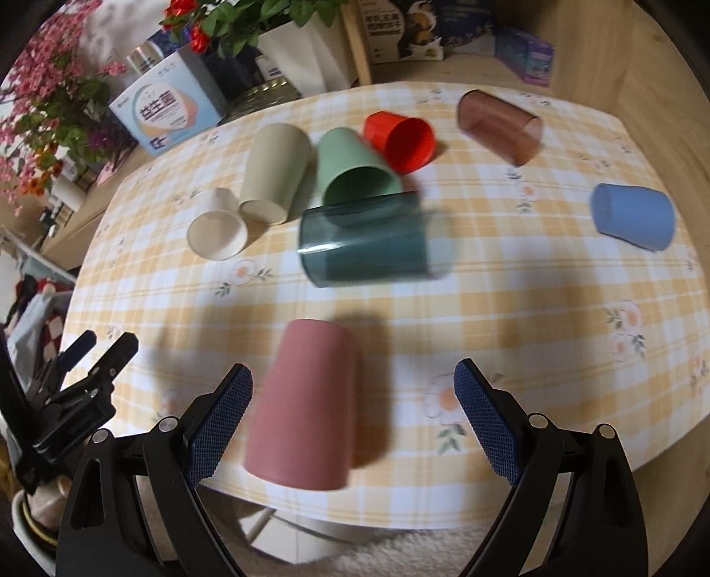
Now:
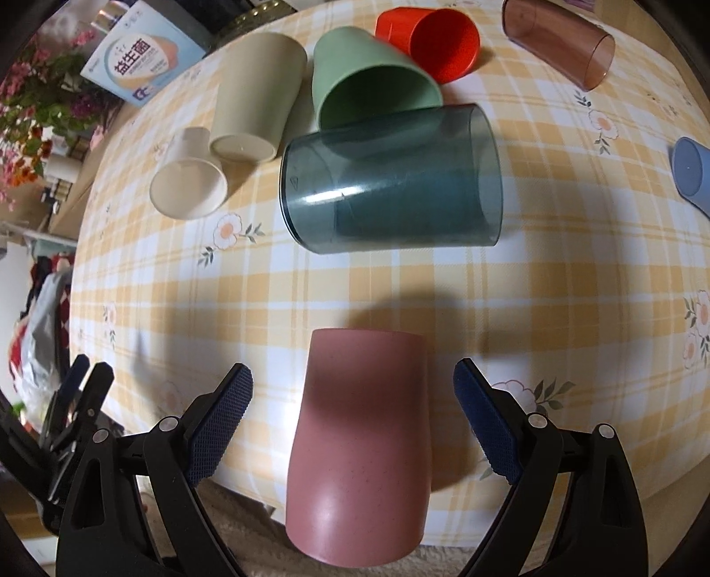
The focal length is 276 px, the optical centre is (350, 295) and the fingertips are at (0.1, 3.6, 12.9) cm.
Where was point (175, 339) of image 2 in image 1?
[185, 353]
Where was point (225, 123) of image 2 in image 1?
[253, 190]
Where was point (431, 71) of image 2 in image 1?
[397, 167]
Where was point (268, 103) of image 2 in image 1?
[284, 180]
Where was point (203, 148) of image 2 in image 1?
[231, 206]
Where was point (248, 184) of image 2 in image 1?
[261, 239]
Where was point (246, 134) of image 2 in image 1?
[267, 201]
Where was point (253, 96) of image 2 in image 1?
[274, 173]
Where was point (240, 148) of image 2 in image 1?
[260, 211]
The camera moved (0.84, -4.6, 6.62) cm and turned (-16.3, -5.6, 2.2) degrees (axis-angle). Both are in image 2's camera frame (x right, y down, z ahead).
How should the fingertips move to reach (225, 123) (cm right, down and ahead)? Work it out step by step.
In image 1: (253, 190)
Lens distortion: too large to triangulate
Depth ≈ 14.7 cm
Right of the camera ≈ -8.5 cm
Down from the camera ≈ -11.8 cm
From the fingertips = (right, down, depth) - fingertips = (-8.5, -11.8, 14.7) - (0.1, 3.6, 12.9) = (-8.6, -15.4, 1.8) cm
Between the fingers? no
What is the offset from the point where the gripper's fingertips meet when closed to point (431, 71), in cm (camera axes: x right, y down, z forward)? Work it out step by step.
In image 1: (397, 167)
Lens distortion: too large to triangulate
Depth ≈ 15.1 cm
Right of the camera ≈ 6.2 cm
Down from the camera ≈ -17.0 cm
From the fingertips = (right, down, depth) - fingertips = (6.2, -17.0, 15.1) - (0.1, 3.6, 12.9) = (6.1, -20.6, 2.2) cm
Between the fingers? no
